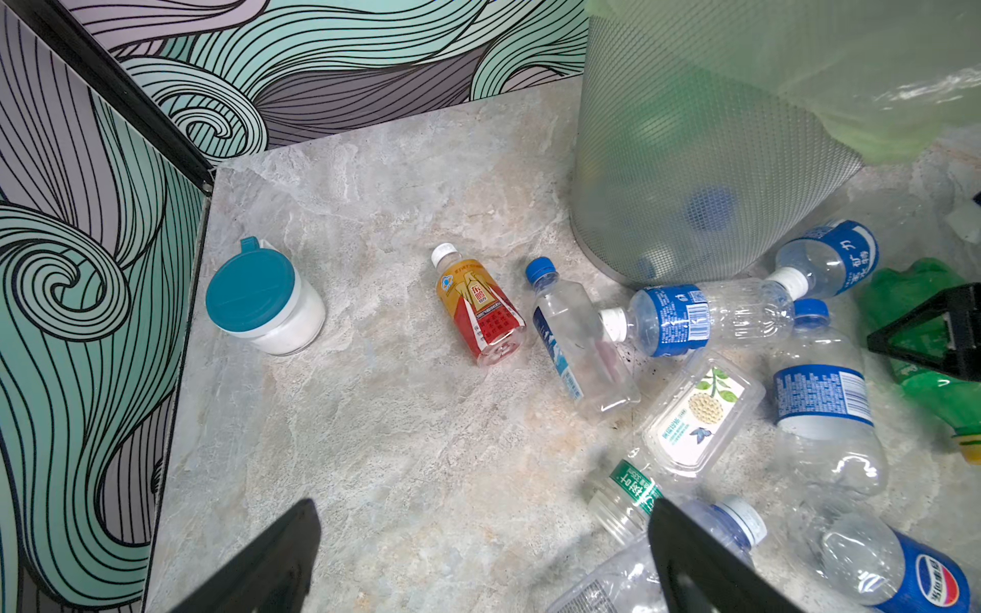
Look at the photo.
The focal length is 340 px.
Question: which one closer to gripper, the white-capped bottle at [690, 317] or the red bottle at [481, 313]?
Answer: The red bottle.

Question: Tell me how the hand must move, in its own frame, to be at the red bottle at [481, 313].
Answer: 1 mm right, 57 mm down and 230 mm forward.

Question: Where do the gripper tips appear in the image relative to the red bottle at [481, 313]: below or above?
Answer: Below.

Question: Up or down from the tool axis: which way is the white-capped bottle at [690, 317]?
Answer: Down.

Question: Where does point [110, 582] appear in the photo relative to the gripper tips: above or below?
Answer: Below.

